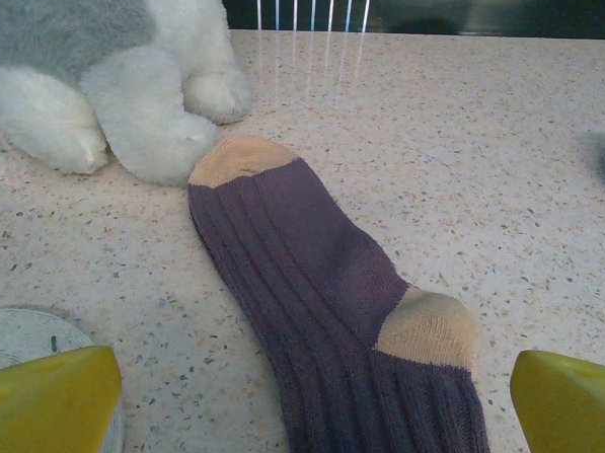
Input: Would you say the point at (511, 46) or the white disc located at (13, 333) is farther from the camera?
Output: Farther: the point at (511, 46)
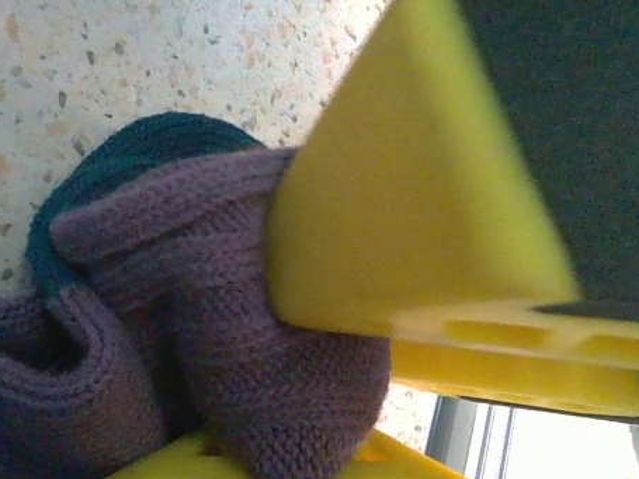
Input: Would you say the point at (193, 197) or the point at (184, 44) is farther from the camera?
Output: Farther: the point at (184, 44)
